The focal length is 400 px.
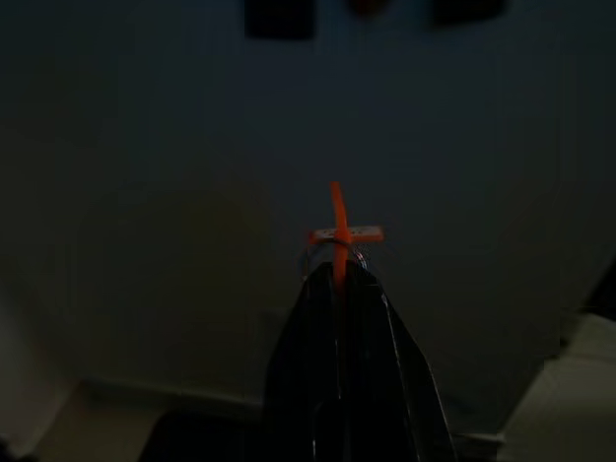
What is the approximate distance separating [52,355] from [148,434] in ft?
0.905

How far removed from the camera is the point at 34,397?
2.673 feet

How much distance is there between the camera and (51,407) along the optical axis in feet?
2.798

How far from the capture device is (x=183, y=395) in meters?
0.887

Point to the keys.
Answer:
(339, 233)

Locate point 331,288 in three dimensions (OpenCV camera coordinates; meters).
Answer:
(0.006, 0.014, 0.095)

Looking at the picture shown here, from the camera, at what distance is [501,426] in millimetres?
798

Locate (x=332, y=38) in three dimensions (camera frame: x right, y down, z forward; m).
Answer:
(0.024, -0.188, 0.383)

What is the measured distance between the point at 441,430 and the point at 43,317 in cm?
93.2

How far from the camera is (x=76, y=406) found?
0.902m

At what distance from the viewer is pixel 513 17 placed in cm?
35.1

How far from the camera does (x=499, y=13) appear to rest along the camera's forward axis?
35.1 centimetres

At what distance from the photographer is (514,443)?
2.865 ft
